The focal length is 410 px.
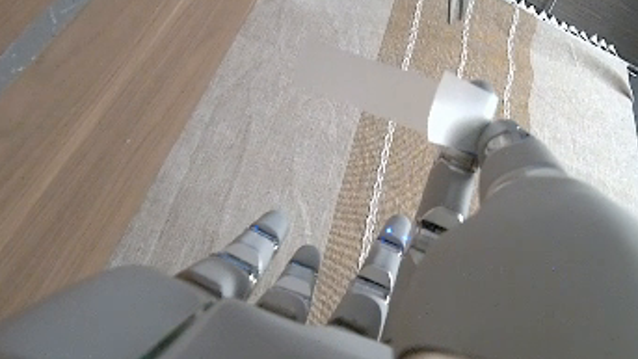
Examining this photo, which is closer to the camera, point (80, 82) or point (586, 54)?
point (80, 82)

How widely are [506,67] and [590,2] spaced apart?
4.831 feet

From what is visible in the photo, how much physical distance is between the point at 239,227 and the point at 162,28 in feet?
0.73

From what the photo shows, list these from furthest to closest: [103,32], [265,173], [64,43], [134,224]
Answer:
[265,173], [134,224], [103,32], [64,43]

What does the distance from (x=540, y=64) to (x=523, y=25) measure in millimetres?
113

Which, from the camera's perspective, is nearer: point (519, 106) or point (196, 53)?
point (196, 53)

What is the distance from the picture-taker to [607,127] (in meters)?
0.83

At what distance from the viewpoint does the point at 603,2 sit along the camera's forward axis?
185.5 cm

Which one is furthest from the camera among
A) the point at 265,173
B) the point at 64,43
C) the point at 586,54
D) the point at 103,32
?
the point at 586,54

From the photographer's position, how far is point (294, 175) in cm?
62.2

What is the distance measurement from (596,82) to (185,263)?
0.95 meters

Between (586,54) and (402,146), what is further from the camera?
(586,54)

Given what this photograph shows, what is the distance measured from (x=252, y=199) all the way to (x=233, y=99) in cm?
16.3

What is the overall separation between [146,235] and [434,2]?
2.362 ft

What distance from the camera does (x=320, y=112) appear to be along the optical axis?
2.276ft

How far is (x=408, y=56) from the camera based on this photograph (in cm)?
80.6

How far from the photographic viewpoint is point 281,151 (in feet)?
2.10

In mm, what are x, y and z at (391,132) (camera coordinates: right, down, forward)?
(125, -71, 699)

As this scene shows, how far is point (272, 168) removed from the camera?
623 mm

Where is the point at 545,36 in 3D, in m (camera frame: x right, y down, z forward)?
(0.546, -0.321, 0.947)

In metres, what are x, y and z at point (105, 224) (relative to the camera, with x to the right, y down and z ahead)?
(-0.215, 0.047, 0.484)

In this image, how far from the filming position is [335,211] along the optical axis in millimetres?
601

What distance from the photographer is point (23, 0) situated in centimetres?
29.7
